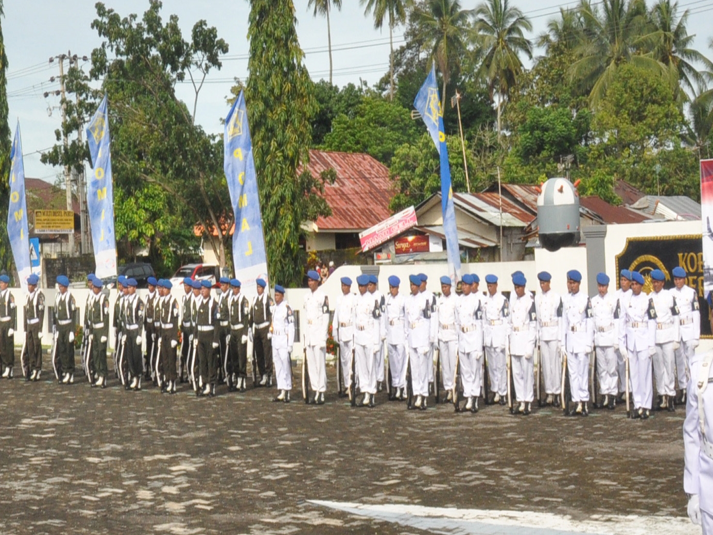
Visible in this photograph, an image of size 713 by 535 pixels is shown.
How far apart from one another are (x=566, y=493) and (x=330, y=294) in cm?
1383

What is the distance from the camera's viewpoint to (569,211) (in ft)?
67.8

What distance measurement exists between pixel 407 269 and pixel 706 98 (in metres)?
28.9

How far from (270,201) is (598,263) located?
988cm

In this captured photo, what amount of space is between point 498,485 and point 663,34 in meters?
38.6

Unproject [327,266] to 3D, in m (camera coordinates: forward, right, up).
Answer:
(32.74, -0.85, 0.03)

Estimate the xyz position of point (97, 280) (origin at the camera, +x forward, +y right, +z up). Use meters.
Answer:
(21.38, -4.88, -0.25)

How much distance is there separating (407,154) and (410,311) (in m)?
21.9

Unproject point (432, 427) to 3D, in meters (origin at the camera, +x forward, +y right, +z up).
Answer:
(14.40, 0.90, -1.95)

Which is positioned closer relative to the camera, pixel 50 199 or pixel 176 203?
pixel 176 203

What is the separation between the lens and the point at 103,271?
21.0 m

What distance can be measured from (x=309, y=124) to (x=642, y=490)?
807 inches

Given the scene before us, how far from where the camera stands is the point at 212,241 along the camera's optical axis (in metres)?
38.0

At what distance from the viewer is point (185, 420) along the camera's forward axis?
49.2 ft

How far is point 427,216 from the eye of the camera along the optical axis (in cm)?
3620

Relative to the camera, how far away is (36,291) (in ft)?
69.4

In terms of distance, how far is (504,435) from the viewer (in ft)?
44.9

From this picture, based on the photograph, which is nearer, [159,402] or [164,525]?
[164,525]

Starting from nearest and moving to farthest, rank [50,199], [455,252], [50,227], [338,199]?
[455,252] → [50,227] → [338,199] → [50,199]

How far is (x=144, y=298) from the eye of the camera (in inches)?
780

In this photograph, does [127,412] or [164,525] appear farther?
[127,412]

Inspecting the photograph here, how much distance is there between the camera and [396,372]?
1769 centimetres

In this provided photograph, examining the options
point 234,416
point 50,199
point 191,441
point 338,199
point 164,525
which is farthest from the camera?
point 50,199
